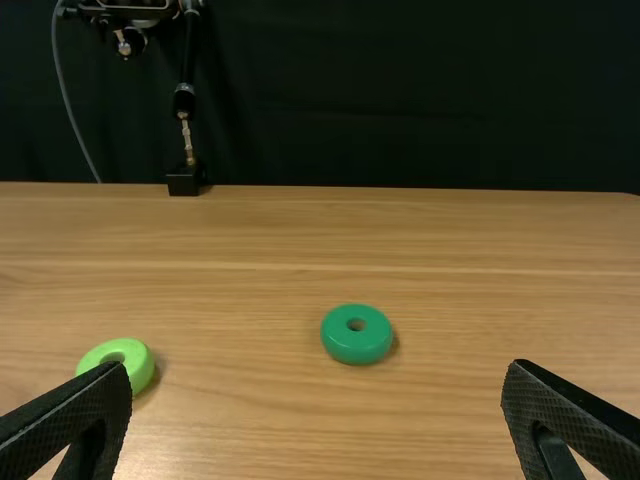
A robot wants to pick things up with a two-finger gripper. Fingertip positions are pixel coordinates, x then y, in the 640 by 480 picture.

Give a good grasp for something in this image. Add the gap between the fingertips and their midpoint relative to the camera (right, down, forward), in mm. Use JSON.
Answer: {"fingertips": [[309, 335], [404, 345]], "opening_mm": 78, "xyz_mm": [35, 82, 322]}

